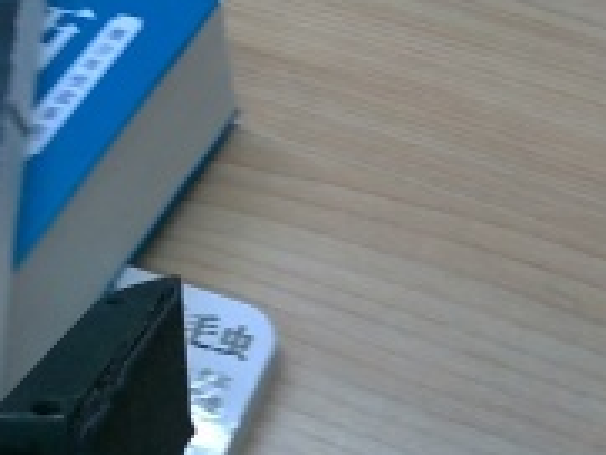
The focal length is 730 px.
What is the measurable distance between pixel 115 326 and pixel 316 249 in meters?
0.102

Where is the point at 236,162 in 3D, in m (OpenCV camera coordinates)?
(-0.018, -0.018, 0.203)

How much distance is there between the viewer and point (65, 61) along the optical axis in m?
0.166

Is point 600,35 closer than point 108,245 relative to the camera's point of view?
No

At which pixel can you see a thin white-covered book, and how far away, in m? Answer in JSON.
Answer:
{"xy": [222, 352], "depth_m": 0.158}

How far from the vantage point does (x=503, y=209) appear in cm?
18.7

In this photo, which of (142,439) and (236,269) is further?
(236,269)

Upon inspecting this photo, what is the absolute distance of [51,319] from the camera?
15.1cm

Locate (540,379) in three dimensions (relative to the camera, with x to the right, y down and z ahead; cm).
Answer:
(5.4, 3.4, 15.9)

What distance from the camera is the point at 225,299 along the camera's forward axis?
0.166 metres

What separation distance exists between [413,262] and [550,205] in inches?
1.57

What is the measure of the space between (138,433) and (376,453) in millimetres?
83

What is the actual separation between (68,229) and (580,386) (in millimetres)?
114

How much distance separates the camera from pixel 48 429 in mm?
66

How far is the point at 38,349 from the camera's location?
14.9cm

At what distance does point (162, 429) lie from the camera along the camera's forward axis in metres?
0.090

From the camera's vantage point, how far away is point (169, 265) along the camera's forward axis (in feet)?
0.610

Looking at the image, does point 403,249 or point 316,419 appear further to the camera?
point 403,249

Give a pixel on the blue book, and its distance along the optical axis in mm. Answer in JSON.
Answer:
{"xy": [98, 61], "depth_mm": 165}
